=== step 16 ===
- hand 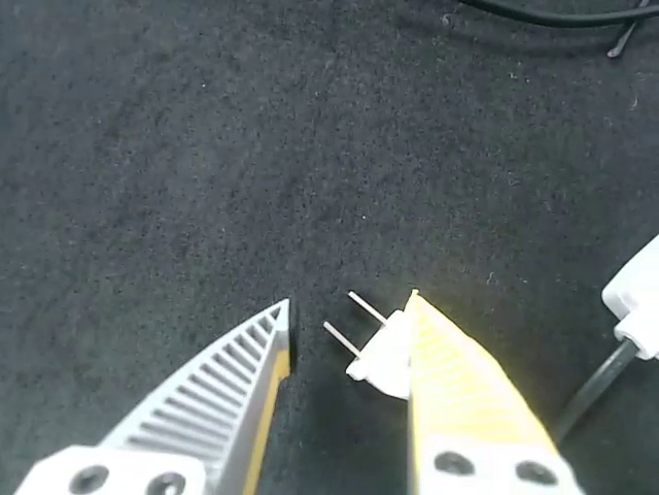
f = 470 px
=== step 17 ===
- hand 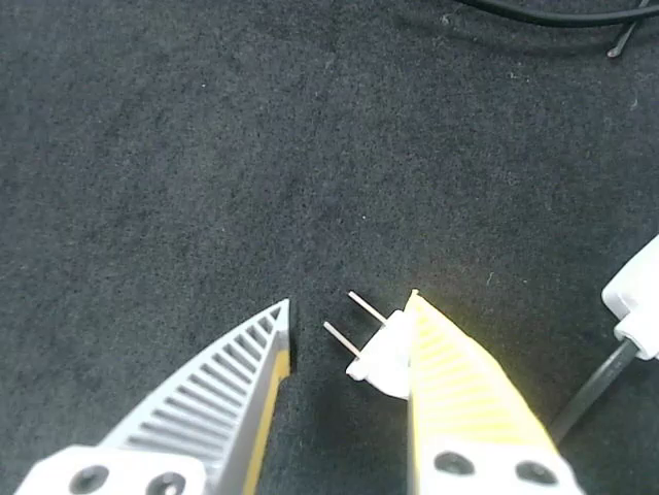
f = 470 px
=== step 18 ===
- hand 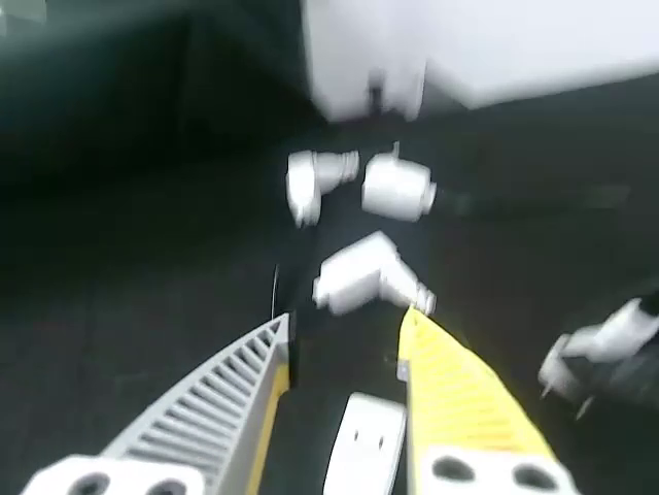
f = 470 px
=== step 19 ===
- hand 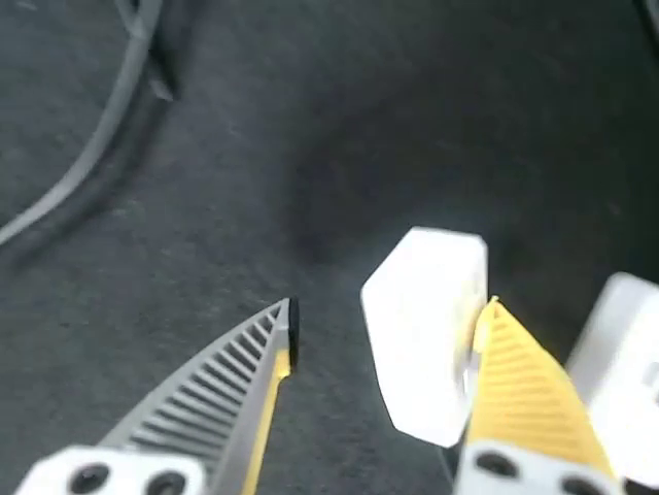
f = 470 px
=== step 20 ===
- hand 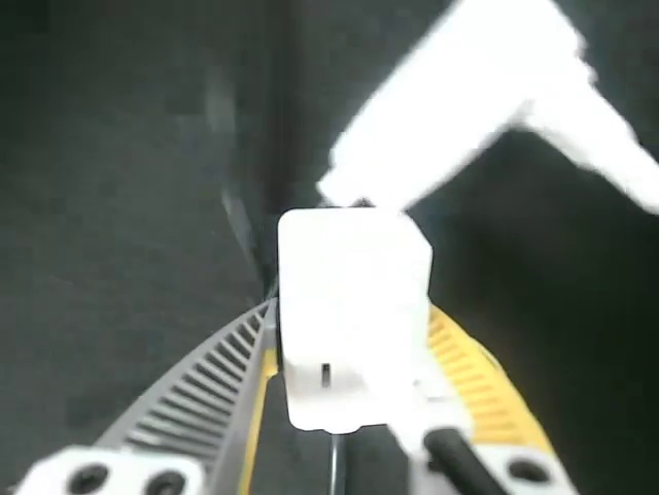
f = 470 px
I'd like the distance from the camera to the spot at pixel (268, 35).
~0.119 meters
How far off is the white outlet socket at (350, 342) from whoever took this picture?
~0.110 meters
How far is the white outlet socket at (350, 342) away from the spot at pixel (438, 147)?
~0.053 meters
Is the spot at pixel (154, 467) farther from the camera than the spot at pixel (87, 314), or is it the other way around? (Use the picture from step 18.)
the spot at pixel (87, 314)
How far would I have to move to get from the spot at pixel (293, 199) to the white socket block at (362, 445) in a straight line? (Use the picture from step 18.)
~0.191 meters
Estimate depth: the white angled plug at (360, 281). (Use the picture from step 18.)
~0.295 meters
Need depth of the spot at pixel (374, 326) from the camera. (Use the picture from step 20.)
~0.109 meters
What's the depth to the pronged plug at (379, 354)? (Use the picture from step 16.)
~0.140 meters
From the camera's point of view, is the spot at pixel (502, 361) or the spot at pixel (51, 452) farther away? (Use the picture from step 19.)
the spot at pixel (51, 452)
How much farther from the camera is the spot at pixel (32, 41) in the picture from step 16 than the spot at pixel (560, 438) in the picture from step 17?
0.034 meters
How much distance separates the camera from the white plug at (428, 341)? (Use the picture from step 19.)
~0.108 meters
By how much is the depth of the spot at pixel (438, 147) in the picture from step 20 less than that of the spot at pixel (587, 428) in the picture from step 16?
0.022 meters
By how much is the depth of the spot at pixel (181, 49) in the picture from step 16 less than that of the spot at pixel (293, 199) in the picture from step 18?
0.190 meters
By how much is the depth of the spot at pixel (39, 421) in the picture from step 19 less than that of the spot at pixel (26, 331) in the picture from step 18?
0.140 meters
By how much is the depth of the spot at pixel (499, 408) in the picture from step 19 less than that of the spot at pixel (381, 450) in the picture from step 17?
0.053 meters
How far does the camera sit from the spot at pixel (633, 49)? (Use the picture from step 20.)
~0.109 meters
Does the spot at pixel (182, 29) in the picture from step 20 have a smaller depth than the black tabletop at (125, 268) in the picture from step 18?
yes
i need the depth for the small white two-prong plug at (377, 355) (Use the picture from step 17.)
~0.138 meters
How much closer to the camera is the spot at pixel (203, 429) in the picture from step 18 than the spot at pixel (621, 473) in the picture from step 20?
0.042 meters
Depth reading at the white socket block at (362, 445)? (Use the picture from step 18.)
~0.229 meters
